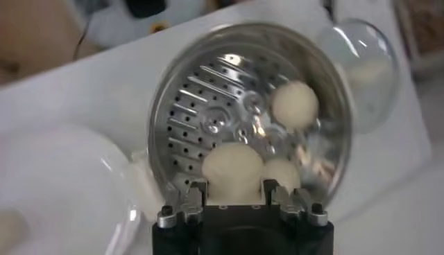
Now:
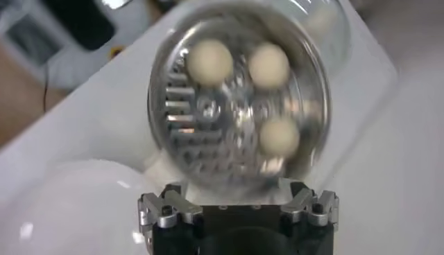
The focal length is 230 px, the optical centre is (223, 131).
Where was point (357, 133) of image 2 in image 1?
[363, 199]
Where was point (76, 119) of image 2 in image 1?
[88, 82]
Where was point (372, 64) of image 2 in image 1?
[407, 135]
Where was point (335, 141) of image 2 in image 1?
[337, 199]
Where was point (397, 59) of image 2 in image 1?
[436, 138]
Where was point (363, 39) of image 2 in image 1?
[407, 107]
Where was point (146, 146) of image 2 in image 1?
[145, 134]
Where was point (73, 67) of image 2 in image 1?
[113, 28]
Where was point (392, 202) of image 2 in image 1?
out of view
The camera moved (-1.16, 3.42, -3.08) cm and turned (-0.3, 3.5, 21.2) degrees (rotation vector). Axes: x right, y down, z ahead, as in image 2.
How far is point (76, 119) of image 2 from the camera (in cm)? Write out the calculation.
Match in image 1: (88, 82)
Lens distortion: small
Corrected for the turn = (88, 82) rotated by (0.3, -3.5, -21.2) degrees = (59, 136)
Shift in x = 59 - 76 = -17 px
Pixels from centre = 59 - 223 = -164 px
Depth = (focal length * move right - pixels from centre * move ahead) / shift = (230 * (-1.16) - (-164) * (-3.08)) / (-17) = (-266.8 - 505.12) / (-17) = -771.92 / (-17) = 45.4 cm
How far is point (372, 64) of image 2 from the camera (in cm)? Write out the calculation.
Match in image 1: (407, 135)
Lens distortion: small
Corrected for the turn = (407, 135) rotated by (0.3, -3.5, -21.2) degrees = (375, 72)
Shift in y = 72 - 64 = 8 px, too small to triangulate
Depth ≈ 70.3 cm
